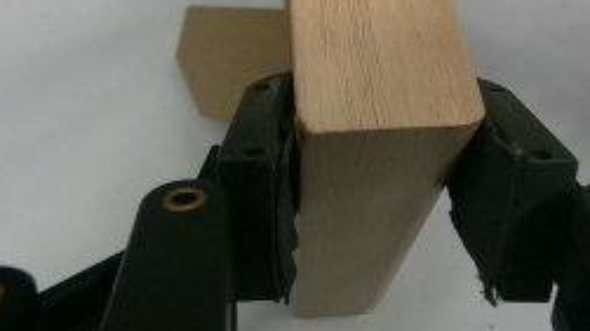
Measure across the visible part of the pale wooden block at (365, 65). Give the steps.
Physical size ≈ 2.6 cm
Edge pixels: (293, 68), (472, 62)
Size in pixels = √((472 - 293)² + (68 - 62)²) = 179 px
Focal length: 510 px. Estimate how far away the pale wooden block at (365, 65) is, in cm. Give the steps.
Depth = focal length × physical size / size in pixels = 510 × 2.6 / 179 = 7.4 cm
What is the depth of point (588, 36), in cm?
24.6
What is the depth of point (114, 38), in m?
0.23
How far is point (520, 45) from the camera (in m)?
0.24
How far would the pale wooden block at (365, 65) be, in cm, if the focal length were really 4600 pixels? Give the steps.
Depth = focal length × physical size / size in pixels = 4600 × 2.6 / 179 = 66.8 cm
